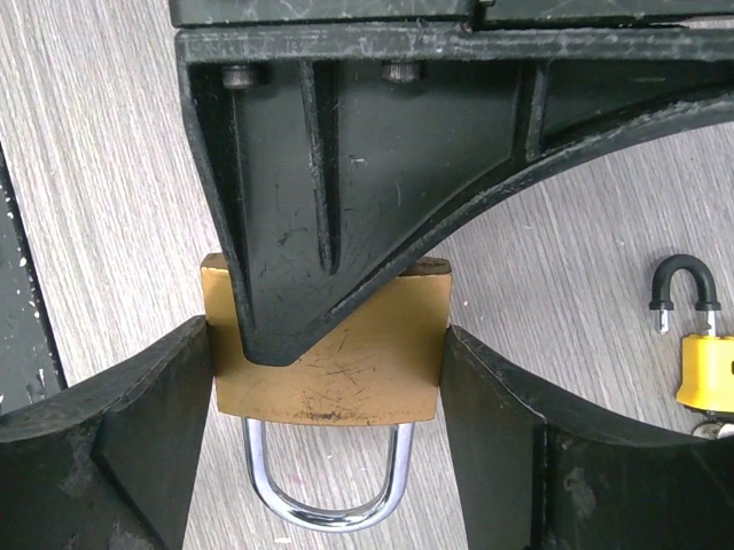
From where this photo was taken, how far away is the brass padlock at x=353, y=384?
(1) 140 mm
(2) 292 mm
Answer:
1
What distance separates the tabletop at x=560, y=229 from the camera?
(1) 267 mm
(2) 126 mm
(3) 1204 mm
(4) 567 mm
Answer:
1
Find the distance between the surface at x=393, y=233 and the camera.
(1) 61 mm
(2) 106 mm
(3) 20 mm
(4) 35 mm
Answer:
2
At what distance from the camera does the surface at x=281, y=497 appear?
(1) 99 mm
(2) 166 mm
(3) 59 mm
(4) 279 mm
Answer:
2
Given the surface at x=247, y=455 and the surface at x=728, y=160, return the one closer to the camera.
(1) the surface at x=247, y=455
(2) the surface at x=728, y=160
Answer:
1
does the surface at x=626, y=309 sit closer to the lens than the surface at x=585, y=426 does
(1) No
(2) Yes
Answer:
1
